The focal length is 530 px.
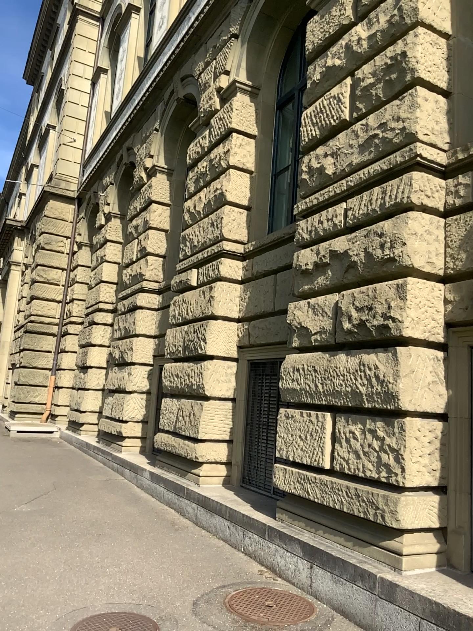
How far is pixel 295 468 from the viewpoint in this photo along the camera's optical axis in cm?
455

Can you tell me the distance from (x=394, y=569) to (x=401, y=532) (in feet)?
0.79

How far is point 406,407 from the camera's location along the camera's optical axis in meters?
3.70

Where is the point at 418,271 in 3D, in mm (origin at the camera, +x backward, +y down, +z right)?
(-3891, -278, 1358)

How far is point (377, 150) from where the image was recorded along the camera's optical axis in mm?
4379

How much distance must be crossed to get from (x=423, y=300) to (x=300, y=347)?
130cm

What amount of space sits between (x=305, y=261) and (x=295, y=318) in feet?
1.78

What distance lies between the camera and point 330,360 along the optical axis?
14.3ft

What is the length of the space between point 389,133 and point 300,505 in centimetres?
319

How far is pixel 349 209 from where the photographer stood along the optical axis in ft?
14.9

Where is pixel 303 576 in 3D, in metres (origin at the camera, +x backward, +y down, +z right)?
(-4.14, 2.11, 0.53)

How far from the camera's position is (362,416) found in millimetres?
3977

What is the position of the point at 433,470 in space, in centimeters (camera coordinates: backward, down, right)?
(-365, 112, 137)

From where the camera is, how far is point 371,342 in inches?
160

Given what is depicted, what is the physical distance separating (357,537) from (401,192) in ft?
8.56

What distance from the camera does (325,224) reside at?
15.8 feet

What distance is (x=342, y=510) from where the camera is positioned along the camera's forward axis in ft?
13.1
